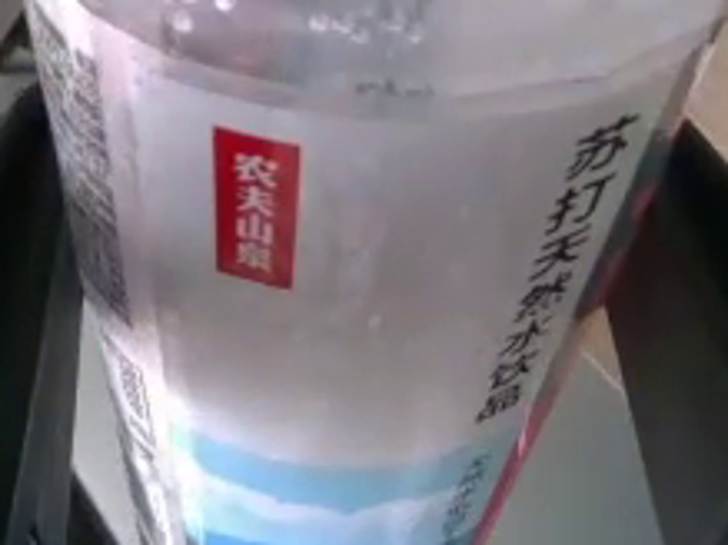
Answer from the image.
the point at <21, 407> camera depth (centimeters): 8.3
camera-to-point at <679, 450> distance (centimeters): 10.3
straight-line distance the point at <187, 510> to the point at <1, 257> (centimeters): 4.2
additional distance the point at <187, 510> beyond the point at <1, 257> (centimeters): 2.9
